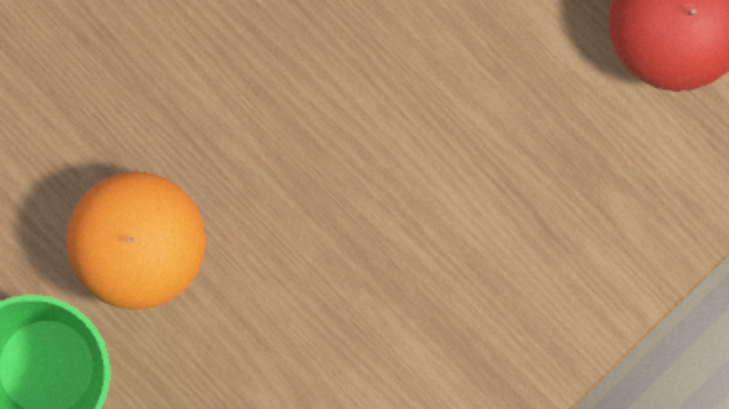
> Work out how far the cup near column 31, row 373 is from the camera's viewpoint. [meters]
1.31 m
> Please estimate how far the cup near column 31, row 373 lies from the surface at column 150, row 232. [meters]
0.13 m
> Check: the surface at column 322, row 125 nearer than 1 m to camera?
No
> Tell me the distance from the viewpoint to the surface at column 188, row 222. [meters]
1.26 m
